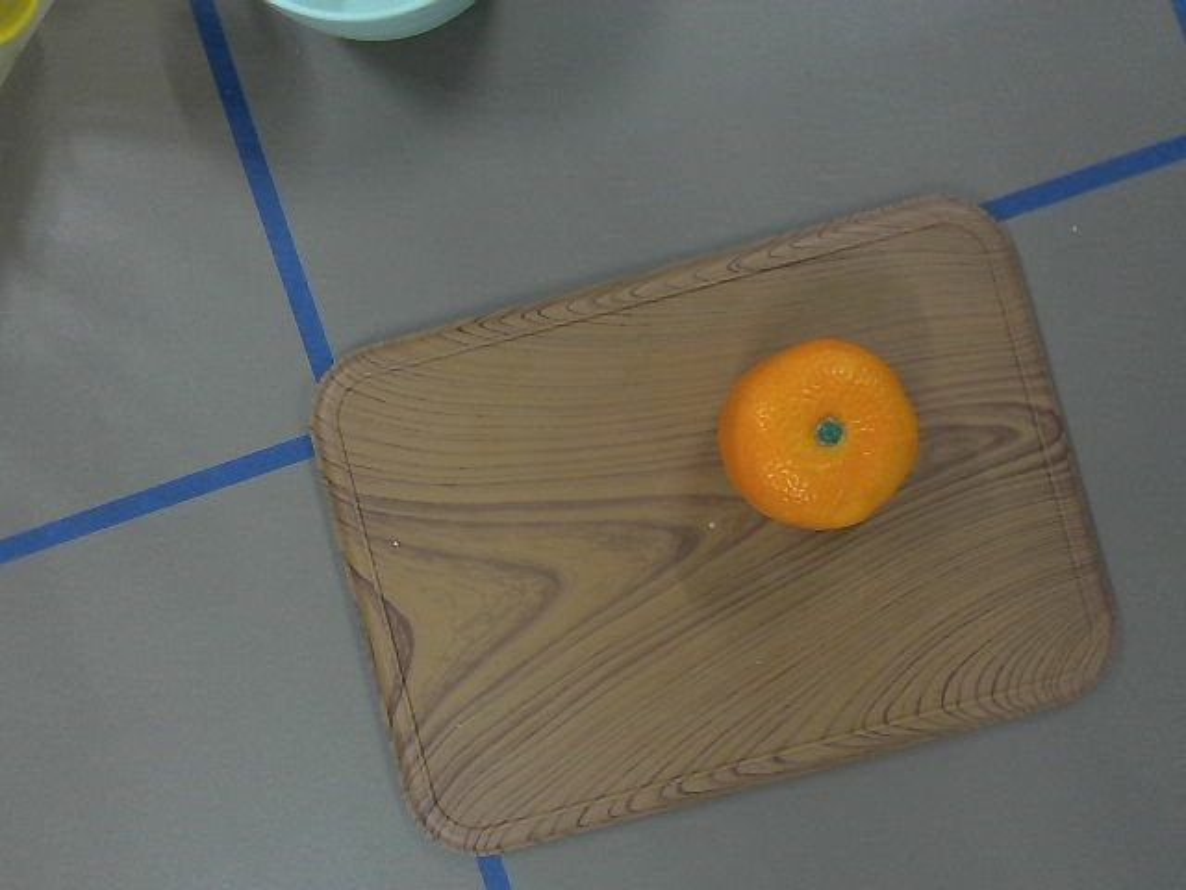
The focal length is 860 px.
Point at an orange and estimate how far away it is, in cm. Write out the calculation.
Position in the image: (818, 431)
Opposite edges: (731, 481), (905, 394)
Size in pixels = √((905 - 731)² + (481 - 394)²) = 195 px
True size ≈ 6.9 cm
Distance from the camera = focal length · true size / size in pixels = 860 · 6.9 / 195 = 30.4 cm
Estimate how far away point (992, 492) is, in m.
0.347
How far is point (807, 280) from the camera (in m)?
0.352
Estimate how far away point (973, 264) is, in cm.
35.2
